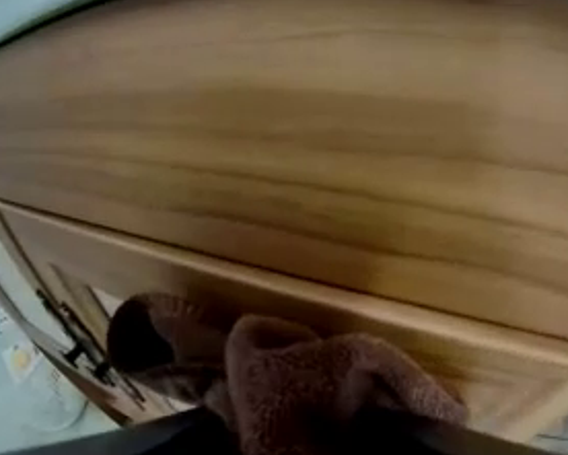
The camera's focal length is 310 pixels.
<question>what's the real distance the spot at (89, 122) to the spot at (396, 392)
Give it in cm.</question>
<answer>11.8</answer>
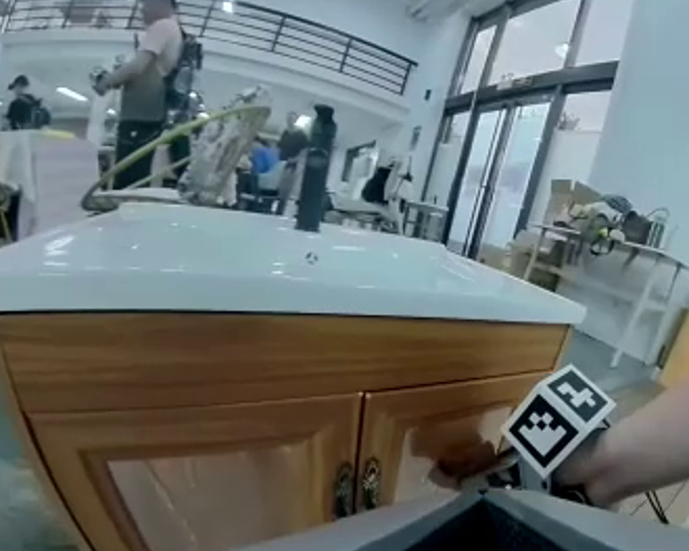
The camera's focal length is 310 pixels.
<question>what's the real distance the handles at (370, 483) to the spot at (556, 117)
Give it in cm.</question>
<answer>420.2</answer>
